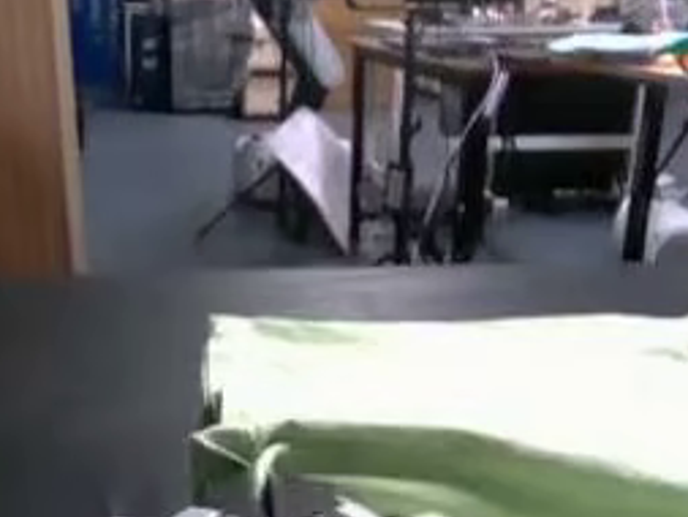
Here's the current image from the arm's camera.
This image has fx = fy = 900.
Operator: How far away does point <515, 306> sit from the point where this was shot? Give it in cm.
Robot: It's about 54.0 cm away.
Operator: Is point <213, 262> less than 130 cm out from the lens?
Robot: no
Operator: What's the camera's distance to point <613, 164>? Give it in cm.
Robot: Roughly 403.6 cm from the viewpoint.
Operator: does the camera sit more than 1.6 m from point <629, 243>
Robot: yes
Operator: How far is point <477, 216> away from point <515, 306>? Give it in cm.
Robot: Around 182.7 cm, point to point.
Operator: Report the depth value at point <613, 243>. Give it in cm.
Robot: Looks like 351.5 cm.
